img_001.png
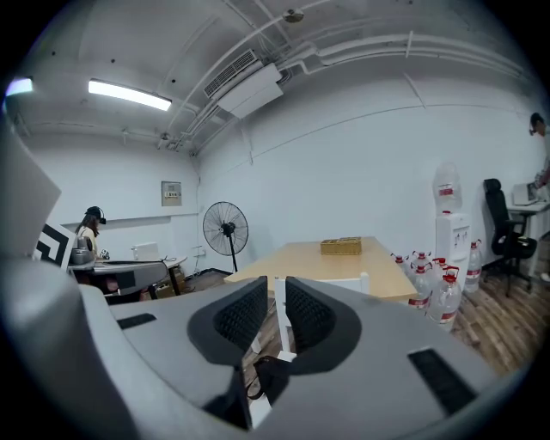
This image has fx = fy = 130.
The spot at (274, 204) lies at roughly 6.6 feet from the camera.
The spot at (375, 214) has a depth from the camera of 4.2 feet.
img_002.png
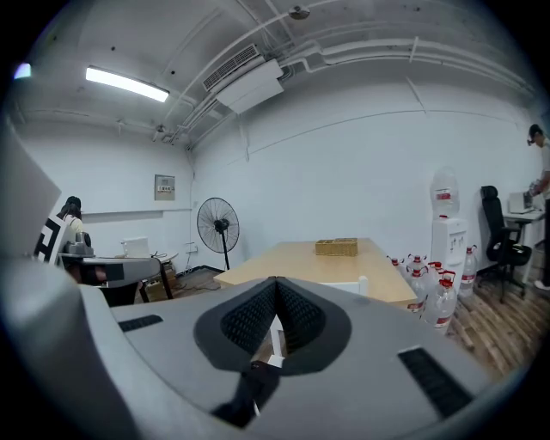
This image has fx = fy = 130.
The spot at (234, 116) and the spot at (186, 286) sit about 11.7 feet from each other.
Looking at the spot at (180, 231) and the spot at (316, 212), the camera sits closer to the spot at (316, 212).
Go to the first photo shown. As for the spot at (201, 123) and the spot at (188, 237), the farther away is the spot at (188, 237).
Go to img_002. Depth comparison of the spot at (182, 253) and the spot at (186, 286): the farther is the spot at (182, 253).
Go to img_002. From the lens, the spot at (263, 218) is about 6.7 feet away.
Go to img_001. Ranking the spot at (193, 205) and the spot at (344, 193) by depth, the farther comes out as the spot at (193, 205).
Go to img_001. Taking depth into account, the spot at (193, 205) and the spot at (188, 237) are 2.8 feet apart.
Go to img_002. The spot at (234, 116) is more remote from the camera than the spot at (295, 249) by 3.2 feet.
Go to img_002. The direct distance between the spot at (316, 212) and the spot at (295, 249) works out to 2.1 feet.
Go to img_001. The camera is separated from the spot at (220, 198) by 9.0 feet.
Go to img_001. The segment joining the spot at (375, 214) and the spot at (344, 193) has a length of 1.5 feet.
